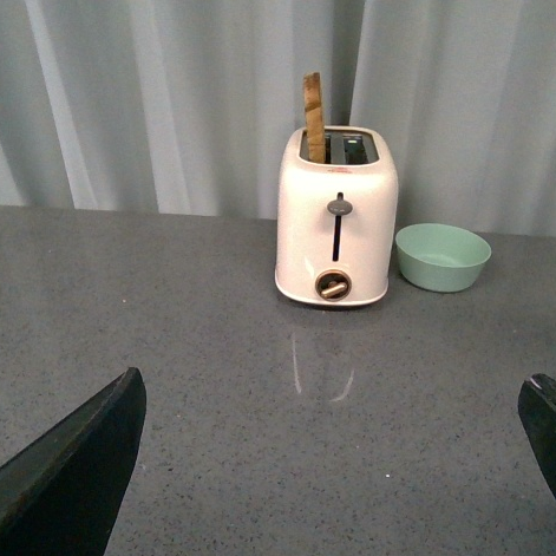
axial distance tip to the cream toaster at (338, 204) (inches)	14.3
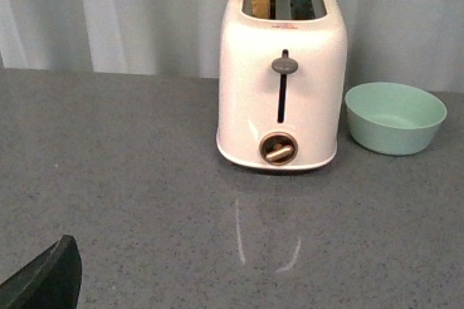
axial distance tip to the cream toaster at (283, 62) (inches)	14.2
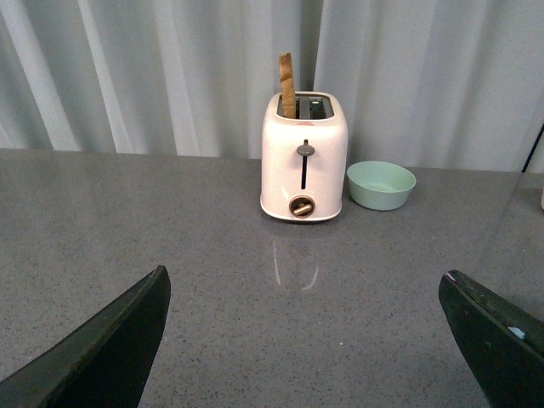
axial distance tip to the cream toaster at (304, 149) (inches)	14.0
